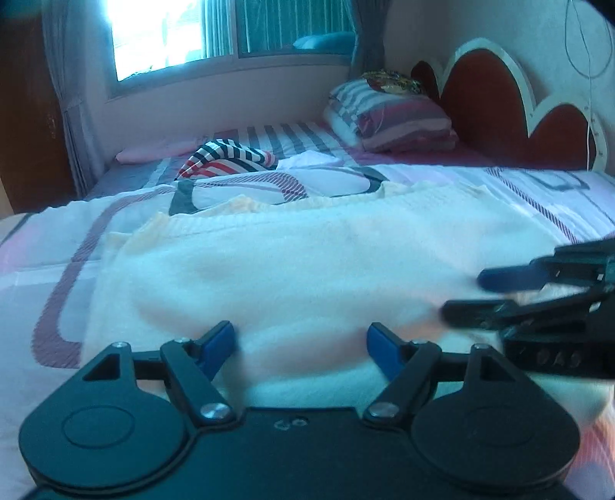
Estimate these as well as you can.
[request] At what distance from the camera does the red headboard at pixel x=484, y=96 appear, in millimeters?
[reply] 990 mm
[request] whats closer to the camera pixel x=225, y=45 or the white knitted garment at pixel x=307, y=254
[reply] The white knitted garment at pixel x=307, y=254
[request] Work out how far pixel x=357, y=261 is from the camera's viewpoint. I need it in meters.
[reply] 0.205 m
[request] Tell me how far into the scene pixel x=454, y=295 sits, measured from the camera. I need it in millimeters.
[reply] 175 mm
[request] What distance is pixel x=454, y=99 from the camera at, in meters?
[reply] 1.201 m
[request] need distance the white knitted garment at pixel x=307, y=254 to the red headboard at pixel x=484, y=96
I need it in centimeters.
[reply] 140.6 cm
